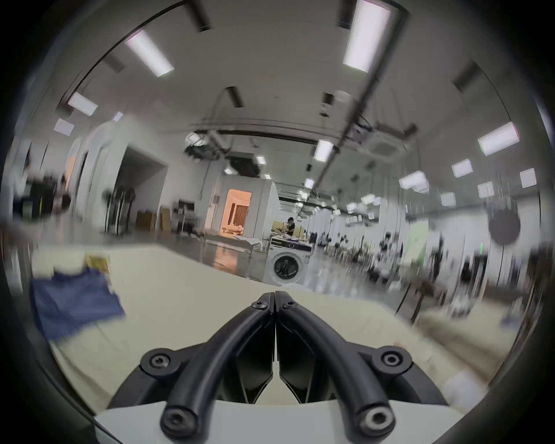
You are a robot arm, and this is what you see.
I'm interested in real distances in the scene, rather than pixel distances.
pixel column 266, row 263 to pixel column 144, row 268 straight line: 1.67 meters
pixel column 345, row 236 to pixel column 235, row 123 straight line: 7.78 meters
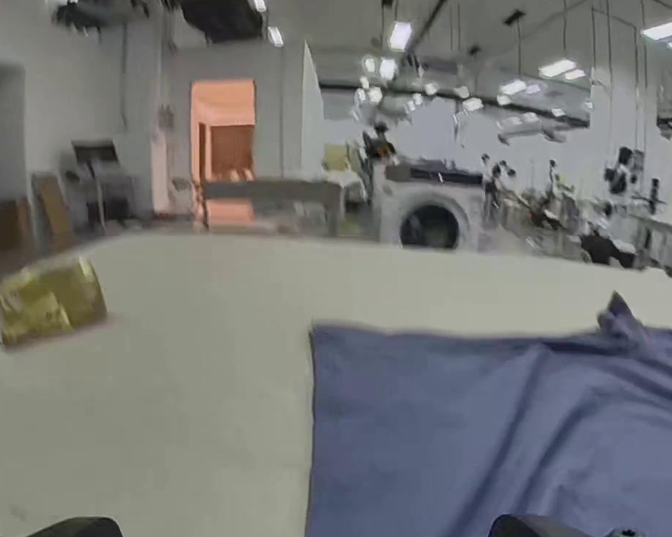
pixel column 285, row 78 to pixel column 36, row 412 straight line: 7.25 meters
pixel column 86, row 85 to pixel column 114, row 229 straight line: 2.41 meters
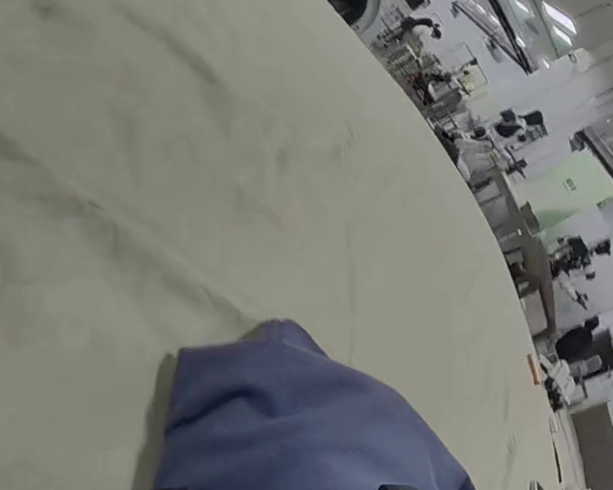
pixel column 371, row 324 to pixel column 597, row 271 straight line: 5.15 meters
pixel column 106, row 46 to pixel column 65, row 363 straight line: 0.15 meters
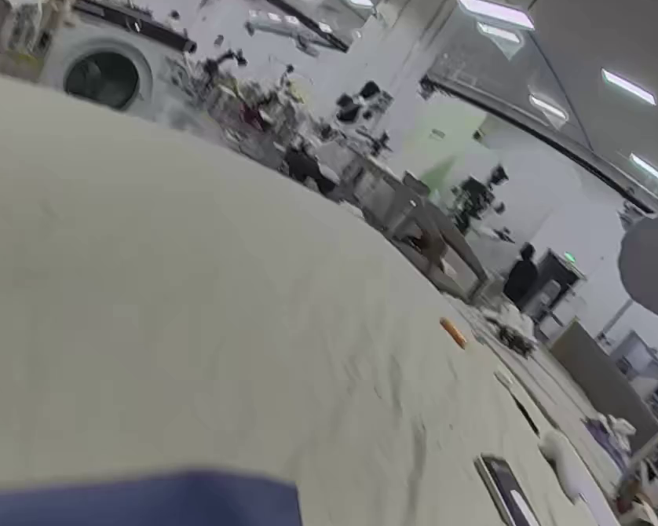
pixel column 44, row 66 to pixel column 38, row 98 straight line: 1.29 meters
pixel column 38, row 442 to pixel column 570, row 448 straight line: 0.82 meters
